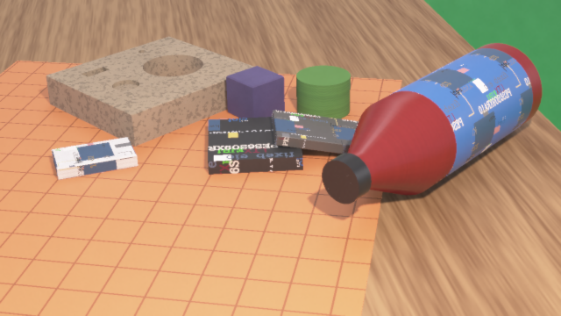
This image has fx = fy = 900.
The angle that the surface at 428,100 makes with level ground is 19°.
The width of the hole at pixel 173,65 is 5.3 centimetres.
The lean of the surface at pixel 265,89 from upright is 1°.
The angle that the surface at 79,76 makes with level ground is 2°.
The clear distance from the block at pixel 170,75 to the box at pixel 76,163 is 0.5 centimetres.
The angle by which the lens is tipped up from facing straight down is 63°.
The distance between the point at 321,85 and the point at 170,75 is 16.1 centimetres.
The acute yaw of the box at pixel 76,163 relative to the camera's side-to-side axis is 20°.
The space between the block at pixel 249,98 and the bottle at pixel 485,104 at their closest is 11.4 centimetres.
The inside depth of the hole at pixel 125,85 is 0.4 centimetres.
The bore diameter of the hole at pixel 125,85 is 2.2 centimetres.
